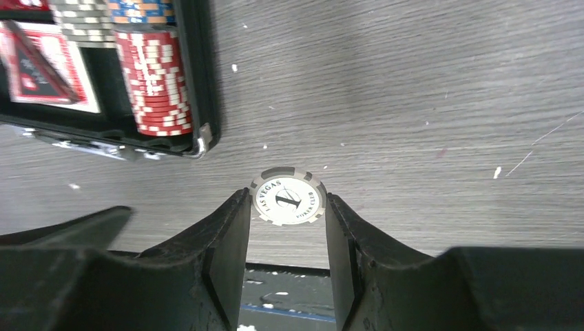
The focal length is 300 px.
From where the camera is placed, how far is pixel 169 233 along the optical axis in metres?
0.333

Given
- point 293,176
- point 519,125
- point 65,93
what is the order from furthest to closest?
point 65,93, point 519,125, point 293,176

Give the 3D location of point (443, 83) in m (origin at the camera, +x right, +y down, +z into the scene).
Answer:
(0.087, -0.048, 0.172)

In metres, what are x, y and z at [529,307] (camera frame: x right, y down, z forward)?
(0.024, 0.014, 0.030)

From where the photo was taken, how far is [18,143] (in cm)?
34.4

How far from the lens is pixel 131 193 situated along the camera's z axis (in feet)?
1.051

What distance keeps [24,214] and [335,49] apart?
1.659 feet

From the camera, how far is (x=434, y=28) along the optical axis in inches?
6.32

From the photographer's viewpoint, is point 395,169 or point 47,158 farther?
point 47,158

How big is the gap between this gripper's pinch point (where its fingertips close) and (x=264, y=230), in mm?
140

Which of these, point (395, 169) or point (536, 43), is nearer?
point (536, 43)

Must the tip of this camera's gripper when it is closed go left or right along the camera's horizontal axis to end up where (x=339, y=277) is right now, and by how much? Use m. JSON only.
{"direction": "right", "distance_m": 0.018}

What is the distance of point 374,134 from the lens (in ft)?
0.657

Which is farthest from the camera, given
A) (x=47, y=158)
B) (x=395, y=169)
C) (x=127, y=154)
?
(x=47, y=158)

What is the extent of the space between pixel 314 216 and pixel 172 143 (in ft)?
0.394

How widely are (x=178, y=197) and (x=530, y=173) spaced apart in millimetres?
288

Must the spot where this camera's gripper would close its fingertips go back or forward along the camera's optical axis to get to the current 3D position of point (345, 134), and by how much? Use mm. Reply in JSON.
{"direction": "forward", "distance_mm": 58}

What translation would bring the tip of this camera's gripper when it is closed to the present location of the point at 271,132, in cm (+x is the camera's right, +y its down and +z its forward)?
(-1.4, -4.3, 7.6)

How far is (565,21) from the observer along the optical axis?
14.2cm

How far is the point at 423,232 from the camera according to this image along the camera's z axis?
225 mm

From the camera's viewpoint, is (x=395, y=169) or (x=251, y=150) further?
(x=251, y=150)

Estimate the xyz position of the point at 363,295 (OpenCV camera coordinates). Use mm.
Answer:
(15, 28, 63)

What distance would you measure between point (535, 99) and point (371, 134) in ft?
0.297

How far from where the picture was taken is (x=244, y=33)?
19.6 centimetres

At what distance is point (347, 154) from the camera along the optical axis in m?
0.214

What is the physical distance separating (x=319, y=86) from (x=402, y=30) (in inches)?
2.30

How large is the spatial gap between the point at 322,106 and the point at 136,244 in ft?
0.997
